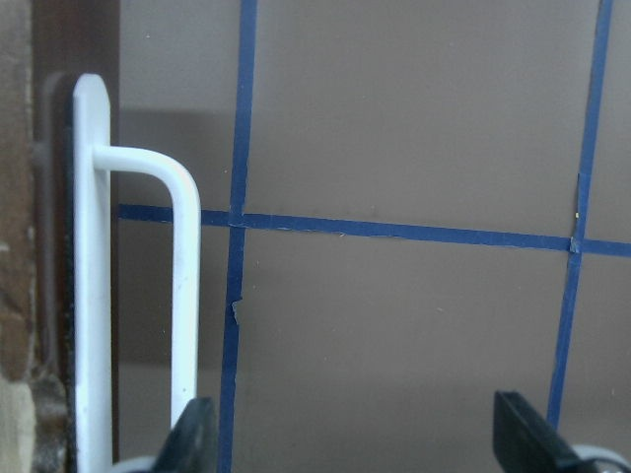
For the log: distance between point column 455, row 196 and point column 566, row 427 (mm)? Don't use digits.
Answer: one hundred ninety-seven millimetres
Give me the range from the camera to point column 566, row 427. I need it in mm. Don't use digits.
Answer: three hundred forty-one millimetres
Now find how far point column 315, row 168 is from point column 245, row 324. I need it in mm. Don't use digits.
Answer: one hundred fifteen millimetres
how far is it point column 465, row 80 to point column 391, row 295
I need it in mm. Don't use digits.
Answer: one hundred fifty-three millimetres
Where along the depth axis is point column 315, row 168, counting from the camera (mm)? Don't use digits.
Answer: three hundred one millimetres
